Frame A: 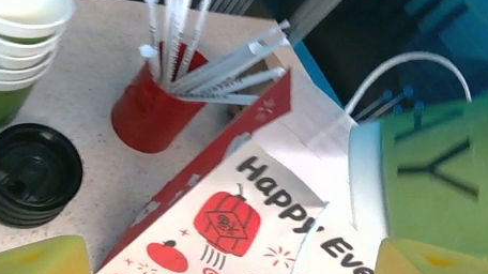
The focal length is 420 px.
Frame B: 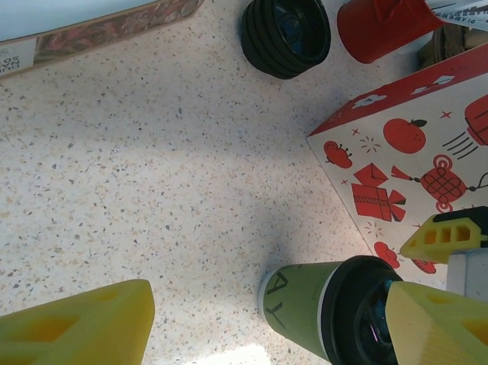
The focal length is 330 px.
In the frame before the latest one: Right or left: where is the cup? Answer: Left
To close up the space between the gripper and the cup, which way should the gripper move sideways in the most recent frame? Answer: Right
